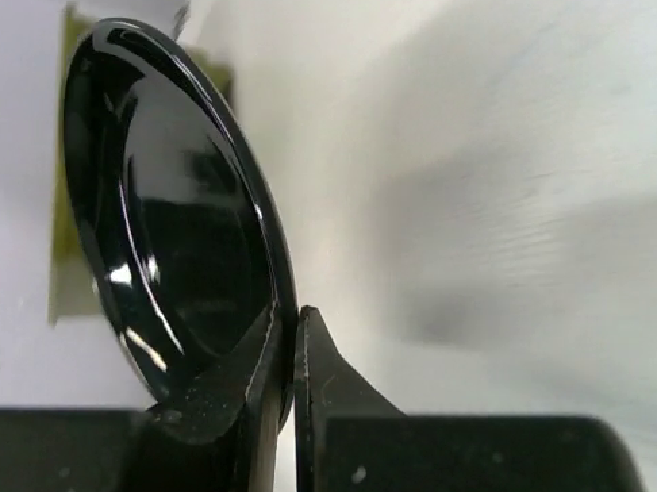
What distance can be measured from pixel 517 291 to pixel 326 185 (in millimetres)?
182

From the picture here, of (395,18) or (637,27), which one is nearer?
(637,27)

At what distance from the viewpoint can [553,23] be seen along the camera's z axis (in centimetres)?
20.8

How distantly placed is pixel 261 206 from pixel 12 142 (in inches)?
32.57

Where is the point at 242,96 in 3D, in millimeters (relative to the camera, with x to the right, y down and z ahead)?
(-89, -154, 547)

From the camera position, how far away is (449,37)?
0.262 metres

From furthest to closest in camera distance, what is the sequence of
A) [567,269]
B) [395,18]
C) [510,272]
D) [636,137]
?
[395,18] > [510,272] > [567,269] > [636,137]

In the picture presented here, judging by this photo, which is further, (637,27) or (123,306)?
(123,306)

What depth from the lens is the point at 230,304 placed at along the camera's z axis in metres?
0.201

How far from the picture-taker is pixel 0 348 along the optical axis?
2.531 ft

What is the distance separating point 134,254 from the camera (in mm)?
235

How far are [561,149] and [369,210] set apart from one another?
5.28 inches

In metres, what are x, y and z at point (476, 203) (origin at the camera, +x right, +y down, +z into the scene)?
(0.066, -0.019, 0.238)

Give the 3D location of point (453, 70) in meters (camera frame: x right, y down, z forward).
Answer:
(0.060, -0.084, 0.258)

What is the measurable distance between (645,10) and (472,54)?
8.1 centimetres

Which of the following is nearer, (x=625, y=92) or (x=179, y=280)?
(x=625, y=92)

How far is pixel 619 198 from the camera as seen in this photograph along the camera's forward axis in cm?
17.8

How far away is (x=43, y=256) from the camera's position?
80.8 centimetres

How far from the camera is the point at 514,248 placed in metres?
0.218

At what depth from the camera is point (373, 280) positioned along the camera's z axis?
0.309 metres

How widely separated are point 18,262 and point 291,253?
0.581m

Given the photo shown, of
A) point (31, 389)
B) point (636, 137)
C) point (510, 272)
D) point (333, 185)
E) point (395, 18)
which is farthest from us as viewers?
point (31, 389)

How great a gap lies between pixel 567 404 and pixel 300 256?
0.241 m
